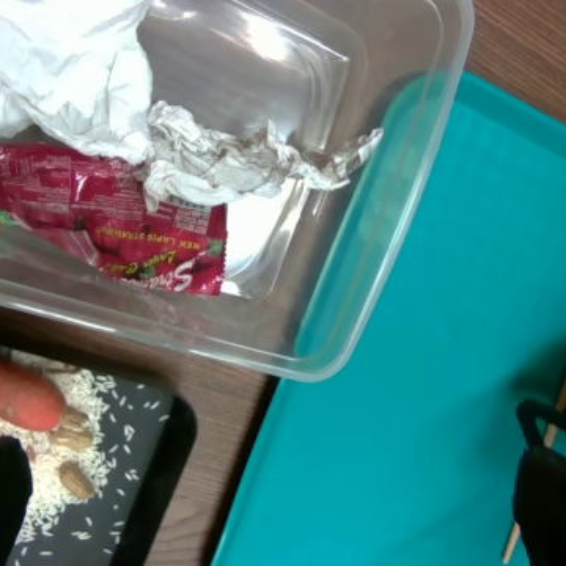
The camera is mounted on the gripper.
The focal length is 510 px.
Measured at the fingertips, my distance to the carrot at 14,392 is 8.7 inches.
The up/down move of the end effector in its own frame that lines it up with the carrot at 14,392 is 3.8 inches down.
